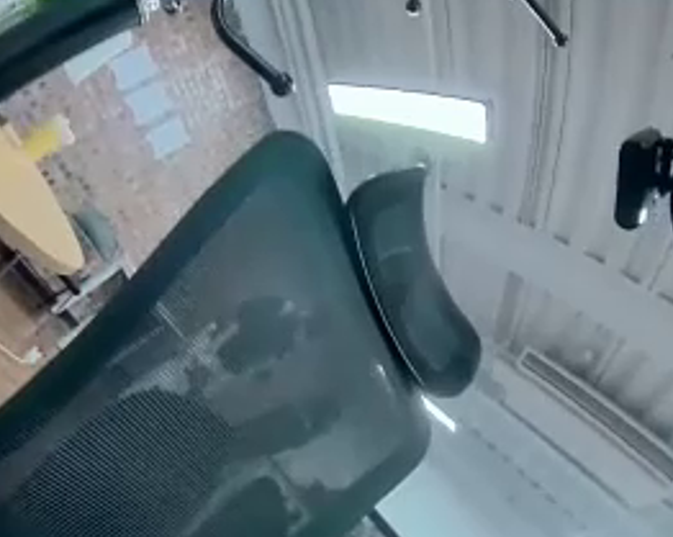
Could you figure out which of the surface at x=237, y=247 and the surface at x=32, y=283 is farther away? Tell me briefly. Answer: The surface at x=32, y=283, by depth.
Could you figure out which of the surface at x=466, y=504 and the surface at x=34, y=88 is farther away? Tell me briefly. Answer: The surface at x=466, y=504, by depth.
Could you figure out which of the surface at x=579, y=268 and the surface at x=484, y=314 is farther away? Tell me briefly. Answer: The surface at x=484, y=314, by depth.
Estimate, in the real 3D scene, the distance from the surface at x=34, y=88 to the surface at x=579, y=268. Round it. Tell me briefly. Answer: The distance is about 3.5 metres.
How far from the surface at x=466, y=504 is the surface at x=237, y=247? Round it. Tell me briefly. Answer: About 4.1 metres.
